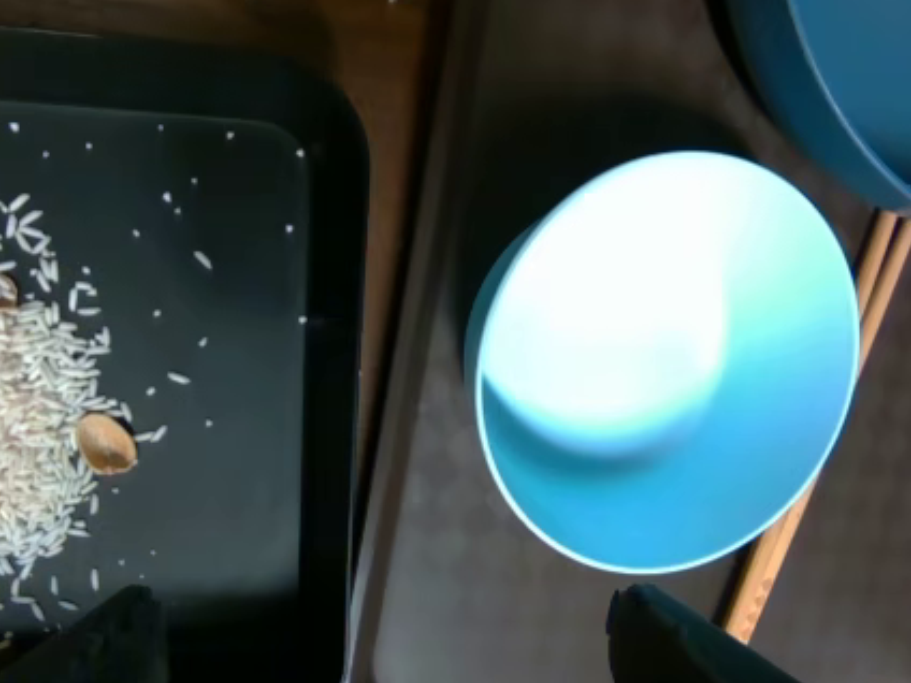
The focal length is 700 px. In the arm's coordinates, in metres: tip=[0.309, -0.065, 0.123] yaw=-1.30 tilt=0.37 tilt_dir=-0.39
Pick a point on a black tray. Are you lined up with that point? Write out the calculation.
Black tray: at (222, 522)
Going straight down, the gripper lands at: (284, 414)
Offset right in the image ~ -0.020 m
Offset up in the image ~ -0.035 m
Image right, in the arm's axes = (cos(yaw), sin(yaw)) = (cos(-1.30), sin(-1.30)) = (0.267, -0.964)
Image up, in the arm's axes = (-sin(yaw), cos(yaw)) = (0.964, 0.267)
Move = offset right * image right + offset up * image up = -0.020 * (0.267, -0.964) + (-0.035) * (0.964, 0.267) = (-0.039, 0.010) m
Target = tip + move = (0.309, -0.065) + (-0.039, 0.010) = (0.270, -0.055) m
Distance to move = sqrt((-0.039)**2 + 0.010**2) = 0.040 m
Lined up (within 0.02 m)? 0.040 >= 0.02, so no
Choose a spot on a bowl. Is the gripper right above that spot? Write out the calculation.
Bowl: at (662, 338)
Going straight down, the gripper lands at: (284, 414)
Offset right in the image ~ 0.129 m
Offset up in the image ~ 0.022 m
Image right, in the arm's axes = (cos(yaw), sin(yaw)) = (cos(-1.30), sin(-1.30)) = (0.267, -0.964)
Image up, in the arm's axes = (-sin(yaw), cos(yaw)) = (0.964, 0.267)
Move = offset right * image right + offset up * image up = 0.129 * (0.267, -0.964) + 0.022 * (0.964, 0.267) = (0.056, -0.118) m
Target = tip + move = (0.309, -0.065) + (0.056, -0.118) = (0.365, -0.183) m
Distance to move = sqrt(0.056**2 + (-0.118)**2) = 0.131 m
Lined up (within 0.02 m)? 0.131 >= 0.02, so no
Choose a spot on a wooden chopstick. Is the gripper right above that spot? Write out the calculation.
Wooden chopstick: at (886, 256)
Going straight down, the gripper lands at: (284, 414)
Offset right in the image ~ 0.219 m
Offset up in the image ~ 0.051 m
Image right, in the arm's axes = (cos(yaw), sin(yaw)) = (cos(-1.30), sin(-1.30)) = (0.267, -0.964)
Image up, in the arm's axes = (-sin(yaw), cos(yaw)) = (0.964, 0.267)
Move = offset right * image right + offset up * image up = 0.219 * (0.267, -0.964) + 0.051 * (0.964, 0.267) = (0.108, -0.197) m
Target = tip + move = (0.309, -0.065) + (0.108, -0.197) = (0.417, -0.262) m
Distance to move = sqrt(0.108**2 + (-0.197)**2) = 0.225 m
Lined up (within 0.02 m)? 0.225 >= 0.02, so no
